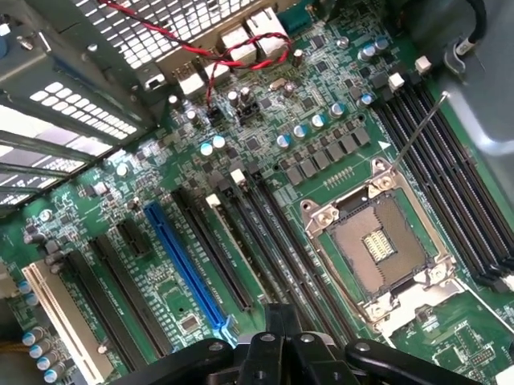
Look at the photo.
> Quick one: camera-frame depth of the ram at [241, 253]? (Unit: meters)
The ram at [241, 253] sits about 0.21 meters away.
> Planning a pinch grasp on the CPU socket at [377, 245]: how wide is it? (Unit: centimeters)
Something like 8 centimeters.
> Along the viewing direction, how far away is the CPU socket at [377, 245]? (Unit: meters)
Maybe 0.21 meters.
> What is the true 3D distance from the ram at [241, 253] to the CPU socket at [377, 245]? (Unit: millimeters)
They're about 91 millimeters apart.
